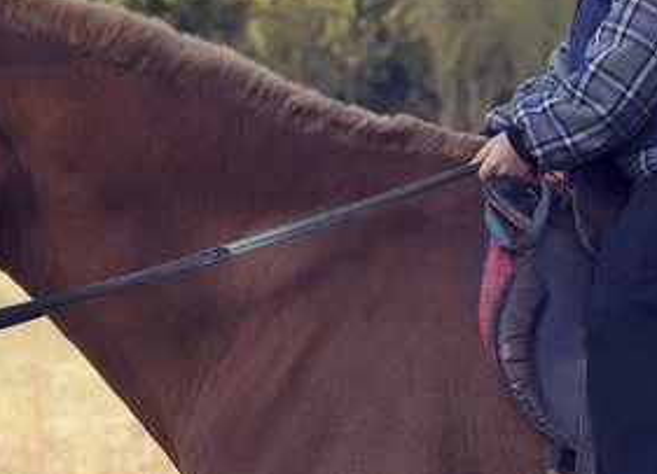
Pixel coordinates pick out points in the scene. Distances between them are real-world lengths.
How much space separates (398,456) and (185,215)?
0.70 meters

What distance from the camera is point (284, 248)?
10.4 feet

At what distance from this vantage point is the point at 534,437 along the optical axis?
2.96m

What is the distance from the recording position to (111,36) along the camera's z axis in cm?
320

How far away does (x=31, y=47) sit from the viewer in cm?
316

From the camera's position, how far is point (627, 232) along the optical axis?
291cm

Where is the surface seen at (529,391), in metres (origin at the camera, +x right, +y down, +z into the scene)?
(0.39, 0.29, 2.91)

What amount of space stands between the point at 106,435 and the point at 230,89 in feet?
18.6

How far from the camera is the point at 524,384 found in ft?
9.56

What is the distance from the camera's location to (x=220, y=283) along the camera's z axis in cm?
319

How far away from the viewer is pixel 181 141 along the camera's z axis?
3.19 m

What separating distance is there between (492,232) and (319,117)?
471 millimetres

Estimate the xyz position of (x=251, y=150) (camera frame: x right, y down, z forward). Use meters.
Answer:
(-0.16, -0.18, 3.21)

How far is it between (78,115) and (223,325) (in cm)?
54

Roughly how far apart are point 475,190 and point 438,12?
106ft

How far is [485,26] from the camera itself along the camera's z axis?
3450cm

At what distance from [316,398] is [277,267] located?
0.31 metres

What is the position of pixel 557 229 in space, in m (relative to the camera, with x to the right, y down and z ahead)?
(0.46, -0.01, 3.06)
